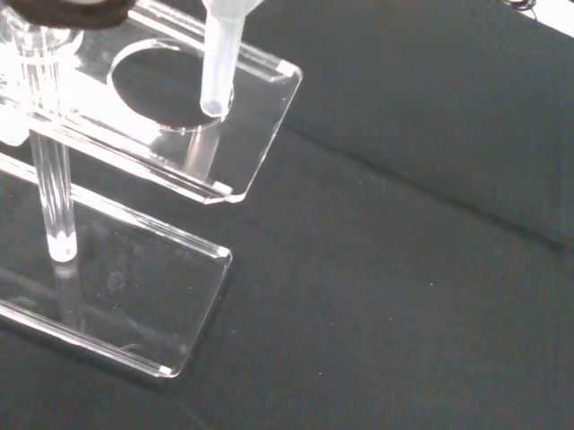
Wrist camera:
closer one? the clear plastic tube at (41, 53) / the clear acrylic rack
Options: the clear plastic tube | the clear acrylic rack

the clear plastic tube

